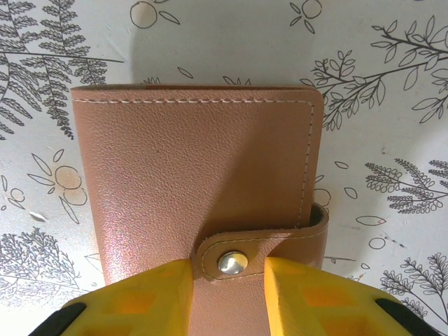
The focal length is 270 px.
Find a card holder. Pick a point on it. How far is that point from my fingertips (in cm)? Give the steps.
Where the fingertips would meet: at (229, 271), depth ≈ 9.3 cm
Card holder: at (199, 171), depth ≈ 8.1 cm
Forward = object depth − fingertip depth = 8.1 − 9.3 = -1.2 cm
Right of the fingertips ≈ -0.9 cm
Down from the fingertips ≈ -3.4 cm
Total distance = √(forward² + right² + down²) = √((-1.2)² + (-0.9)² + (-3.4)²) = 3.7 cm
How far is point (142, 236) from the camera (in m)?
0.09
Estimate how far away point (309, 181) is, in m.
0.08
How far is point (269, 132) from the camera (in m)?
0.08
